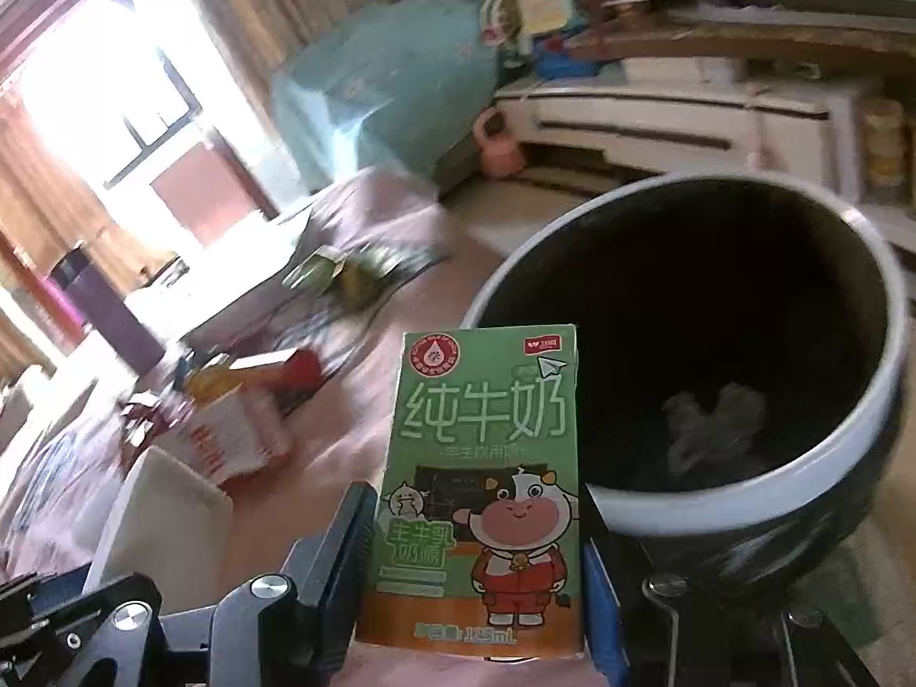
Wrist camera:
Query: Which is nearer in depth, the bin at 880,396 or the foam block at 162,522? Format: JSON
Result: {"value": "bin"}
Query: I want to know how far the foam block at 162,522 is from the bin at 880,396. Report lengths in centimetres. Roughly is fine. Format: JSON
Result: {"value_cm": 25}
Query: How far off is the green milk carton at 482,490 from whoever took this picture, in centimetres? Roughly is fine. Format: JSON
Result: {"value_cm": 10}
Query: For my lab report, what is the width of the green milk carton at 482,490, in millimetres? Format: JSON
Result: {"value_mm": 45}
